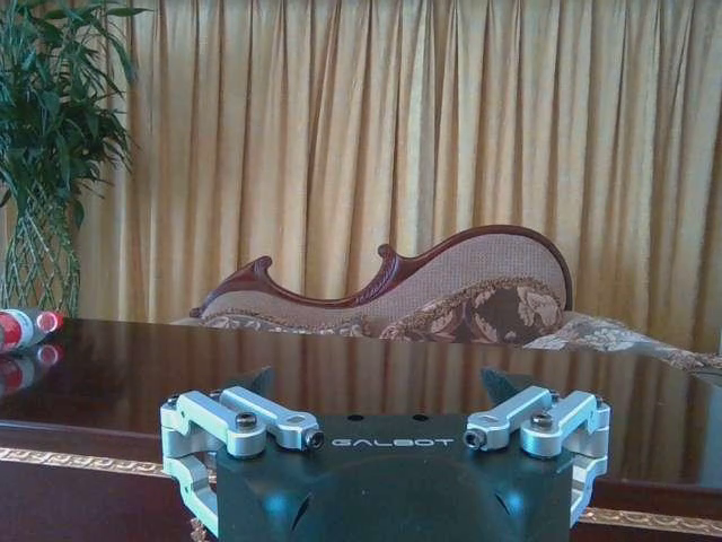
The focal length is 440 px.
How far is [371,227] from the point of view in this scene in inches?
98.76

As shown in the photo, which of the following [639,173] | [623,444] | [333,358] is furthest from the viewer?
[639,173]

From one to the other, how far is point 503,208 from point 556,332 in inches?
40.29

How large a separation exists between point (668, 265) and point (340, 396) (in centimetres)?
257.8

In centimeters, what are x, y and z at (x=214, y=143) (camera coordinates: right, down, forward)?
(-82.3, -75.7, 257.0)

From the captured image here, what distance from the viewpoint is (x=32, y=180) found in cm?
193.7

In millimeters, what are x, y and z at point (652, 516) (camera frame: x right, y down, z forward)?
(238, 195, 351)

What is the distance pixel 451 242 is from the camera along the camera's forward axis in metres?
1.951

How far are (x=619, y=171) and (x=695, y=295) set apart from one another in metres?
0.788

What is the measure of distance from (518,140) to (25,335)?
241.7 cm

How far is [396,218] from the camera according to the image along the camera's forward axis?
2.494 m

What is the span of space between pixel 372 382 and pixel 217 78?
2.492 m

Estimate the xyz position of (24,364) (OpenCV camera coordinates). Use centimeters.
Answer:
(-43.6, 11.9, 57.5)

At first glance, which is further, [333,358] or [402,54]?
[402,54]

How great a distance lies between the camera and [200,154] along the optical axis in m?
2.582

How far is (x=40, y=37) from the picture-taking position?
2006 mm

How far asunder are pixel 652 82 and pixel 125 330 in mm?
2753

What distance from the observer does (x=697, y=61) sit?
91.09 inches

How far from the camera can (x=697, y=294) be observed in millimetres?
2375

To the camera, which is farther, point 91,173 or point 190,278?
point 190,278

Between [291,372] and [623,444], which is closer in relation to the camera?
[623,444]

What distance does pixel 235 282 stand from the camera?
2.051m

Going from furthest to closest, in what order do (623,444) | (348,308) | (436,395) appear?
(348,308)
(436,395)
(623,444)
